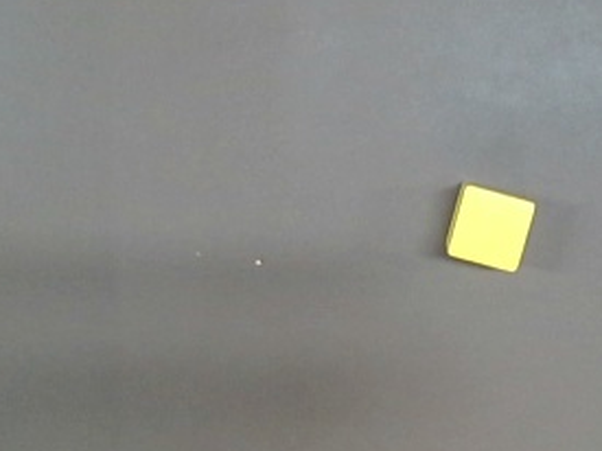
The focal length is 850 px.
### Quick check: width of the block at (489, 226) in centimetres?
5.8 cm

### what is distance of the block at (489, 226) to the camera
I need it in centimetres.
59.1 cm

